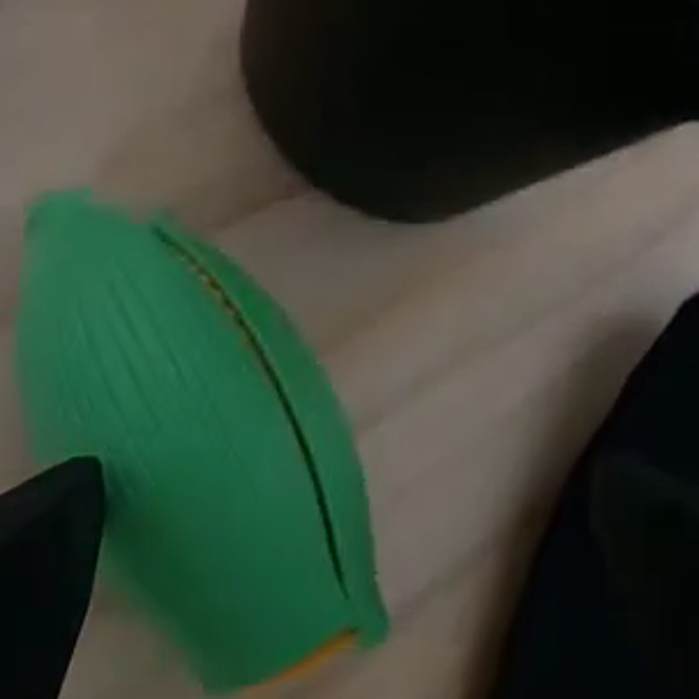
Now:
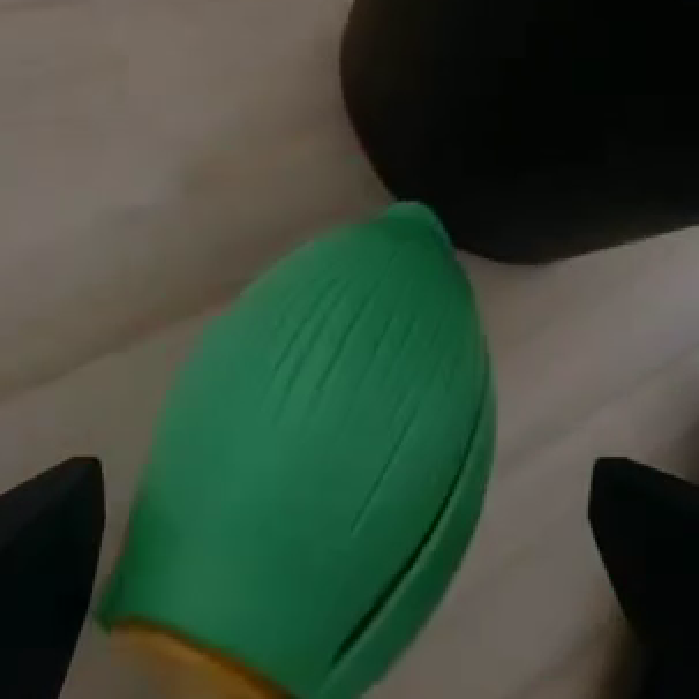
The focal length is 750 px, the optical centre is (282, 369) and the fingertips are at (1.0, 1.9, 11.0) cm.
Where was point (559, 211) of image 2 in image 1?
[430, 173]
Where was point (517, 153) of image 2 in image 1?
[380, 125]
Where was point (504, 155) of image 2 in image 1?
[371, 128]
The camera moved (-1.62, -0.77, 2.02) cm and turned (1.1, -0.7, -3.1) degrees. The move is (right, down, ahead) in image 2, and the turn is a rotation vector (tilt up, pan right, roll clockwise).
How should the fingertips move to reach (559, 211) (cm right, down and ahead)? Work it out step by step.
Same point in image 1: (430, 173)
Lens distortion: small
Without the rotation = (430, 173) rotated by (-1.1, 0.7, 3.1) degrees = (449, 196)
Parallax in x = 449 - 559 = -110 px
Pixels from centre = 449 - 282 = 167 px
Depth = (focal length * move right - pixels from centre * move ahead) / parallax = (750 * (-1.62) - 167 * 2.02) / (-110) = (-1215 - 337.34) / (-110) = -1552.34 / (-110) = 14.1 cm
Right of the camera = (x - centre x) * depth / focal length = (559 - 282) * 14.1 / 750 = 5.2 cm
Down from the camera = (y - centre y) * depth / focal length = (211 - 369) * 14.1 / 750 = -3.0 cm
Offset = (right, down, depth) - fingertips = (5.2, -3.0, 14.1) - (1.0, 1.9, 11.0) = (4.2, -4.9, 3.1) cm
Between the fingers? no
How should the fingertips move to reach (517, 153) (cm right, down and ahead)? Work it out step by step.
Same point in image 1: (380, 125)
Lens distortion: small
Without the rotation = (380, 125) rotated by (-1.1, 0.7, 3.1) degrees = (401, 146)
Parallax in x = 401 - 517 = -116 px
Pixels from centre = 401 - 282 = 119 px
Depth = (focal length * move right - pixels from centre * move ahead) / parallax = (750 * (-1.62) - 119 * 2.02) / (-116) = (-1215 - 240.38) / (-116) = -1455.38 / (-116) = 12.5 cm
Right of the camera = (x - centre x) * depth / focal length = (517 - 282) * 12.5 / 750 = 3.9 cm
Down from the camera = (y - centre y) * depth / focal length = (153 - 369) * 12.5 / 750 = -3.6 cm
Offset = (right, down, depth) - fingertips = (3.9, -3.6, 12.5) - (1.0, 1.9, 11.0) = (2.9, -5.5, 1.5) cm
Between the fingers? no
